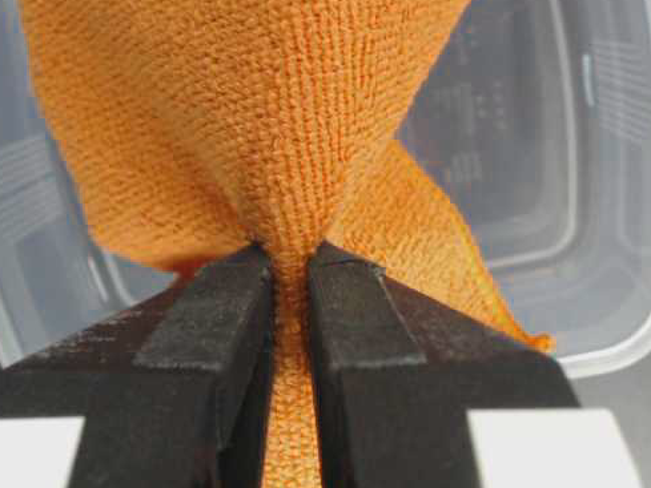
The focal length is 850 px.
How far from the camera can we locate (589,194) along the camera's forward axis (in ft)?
0.88

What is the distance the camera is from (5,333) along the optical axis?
260 mm

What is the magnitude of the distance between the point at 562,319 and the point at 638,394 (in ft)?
0.16

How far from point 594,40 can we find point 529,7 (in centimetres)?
2.4

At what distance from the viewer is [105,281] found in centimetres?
29.1

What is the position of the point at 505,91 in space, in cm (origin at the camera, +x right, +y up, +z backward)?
(5.7, 4.9, -27.1)

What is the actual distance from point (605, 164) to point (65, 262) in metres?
0.18

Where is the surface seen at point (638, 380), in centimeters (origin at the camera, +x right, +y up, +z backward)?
(10.6, -4.7, -29.1)

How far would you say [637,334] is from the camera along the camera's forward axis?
9.53 inches

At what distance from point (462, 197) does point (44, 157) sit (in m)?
0.14

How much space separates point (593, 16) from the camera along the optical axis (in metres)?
0.25

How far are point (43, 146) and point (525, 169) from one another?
16.0 cm

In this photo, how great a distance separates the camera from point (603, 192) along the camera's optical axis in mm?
264

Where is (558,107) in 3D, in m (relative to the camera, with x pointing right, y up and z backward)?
(0.073, 0.043, -0.266)

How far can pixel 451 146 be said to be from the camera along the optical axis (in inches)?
10.93

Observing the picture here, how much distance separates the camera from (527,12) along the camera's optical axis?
26.4 cm

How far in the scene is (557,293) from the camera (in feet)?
0.90

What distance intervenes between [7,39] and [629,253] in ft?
0.67
